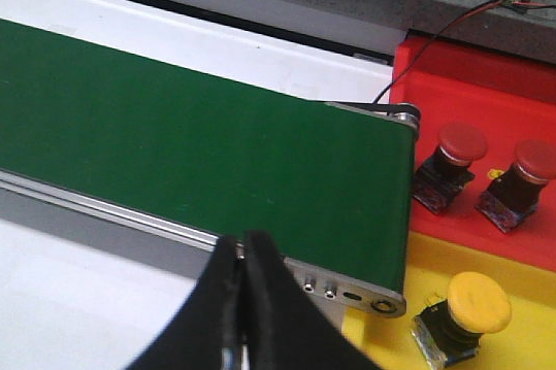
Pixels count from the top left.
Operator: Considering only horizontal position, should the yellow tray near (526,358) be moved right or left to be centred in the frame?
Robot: Left.
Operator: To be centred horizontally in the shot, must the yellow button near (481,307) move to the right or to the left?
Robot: Left.
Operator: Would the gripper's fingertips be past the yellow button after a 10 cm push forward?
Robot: No.
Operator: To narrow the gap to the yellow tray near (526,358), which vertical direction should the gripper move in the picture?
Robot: Down.
